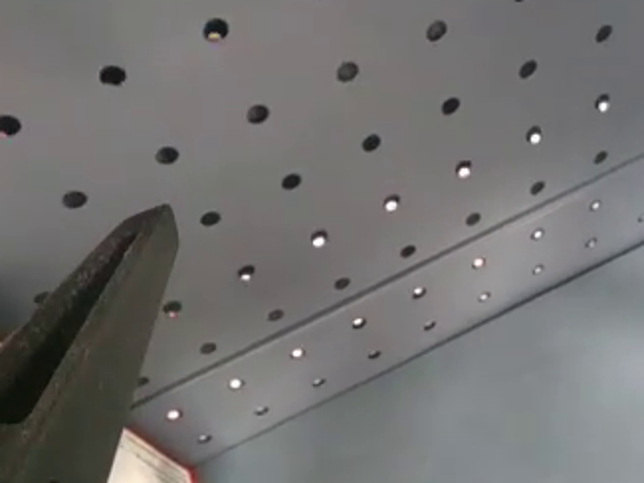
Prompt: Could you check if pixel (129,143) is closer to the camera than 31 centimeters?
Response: Yes.

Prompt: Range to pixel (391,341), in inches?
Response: 10.0 inches.

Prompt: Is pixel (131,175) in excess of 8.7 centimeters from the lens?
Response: Yes.

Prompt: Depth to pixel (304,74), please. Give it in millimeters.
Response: 162 millimeters.

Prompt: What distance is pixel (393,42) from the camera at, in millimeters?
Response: 163 millimeters.

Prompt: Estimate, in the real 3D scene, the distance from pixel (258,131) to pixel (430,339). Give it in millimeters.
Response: 132 millimeters.

